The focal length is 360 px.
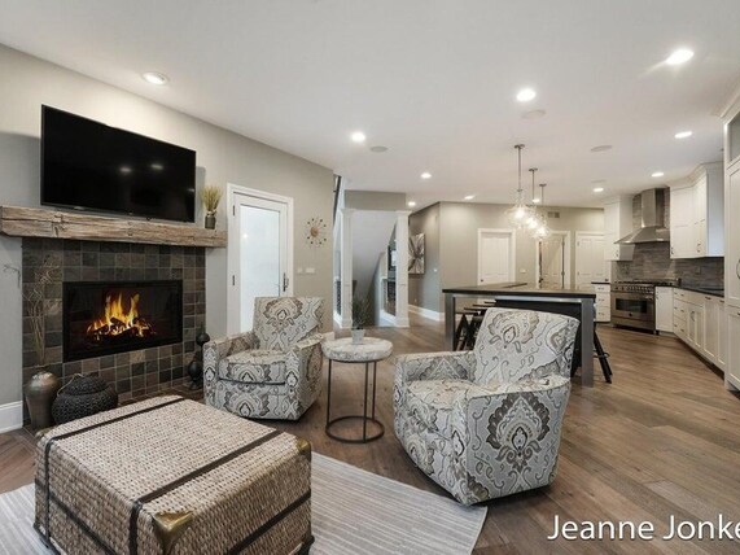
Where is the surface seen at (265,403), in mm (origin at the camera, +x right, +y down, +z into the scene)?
(-779, 932, 2641)

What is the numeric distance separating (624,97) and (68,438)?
180 inches

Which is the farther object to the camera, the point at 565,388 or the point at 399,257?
the point at 399,257

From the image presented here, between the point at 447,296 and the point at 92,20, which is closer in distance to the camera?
the point at 92,20

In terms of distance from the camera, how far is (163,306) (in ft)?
11.3

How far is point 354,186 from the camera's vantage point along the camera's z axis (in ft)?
22.5

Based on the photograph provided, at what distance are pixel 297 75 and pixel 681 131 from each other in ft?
13.9

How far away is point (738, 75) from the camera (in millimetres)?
2927

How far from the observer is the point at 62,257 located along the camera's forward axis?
2726 mm

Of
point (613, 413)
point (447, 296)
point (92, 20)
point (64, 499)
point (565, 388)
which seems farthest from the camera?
point (447, 296)

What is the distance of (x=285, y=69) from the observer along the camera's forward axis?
9.19ft

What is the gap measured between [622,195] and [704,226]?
82.5 inches

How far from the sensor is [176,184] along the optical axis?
3.39 metres

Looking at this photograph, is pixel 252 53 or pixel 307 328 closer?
pixel 252 53

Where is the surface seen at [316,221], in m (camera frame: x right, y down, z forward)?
(-0.79, -0.83, 5.29)

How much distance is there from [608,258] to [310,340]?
23.9 ft

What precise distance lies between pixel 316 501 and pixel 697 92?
439 cm

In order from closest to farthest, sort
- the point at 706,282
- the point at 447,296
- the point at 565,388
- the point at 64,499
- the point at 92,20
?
the point at 64,499
the point at 565,388
the point at 92,20
the point at 447,296
the point at 706,282

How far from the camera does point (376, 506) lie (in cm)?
174

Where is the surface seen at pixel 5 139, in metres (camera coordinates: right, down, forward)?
(-2.58, -0.98, 2.49)

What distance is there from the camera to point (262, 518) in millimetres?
1244

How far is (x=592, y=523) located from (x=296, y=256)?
162 inches

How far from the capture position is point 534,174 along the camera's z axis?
19.4 feet
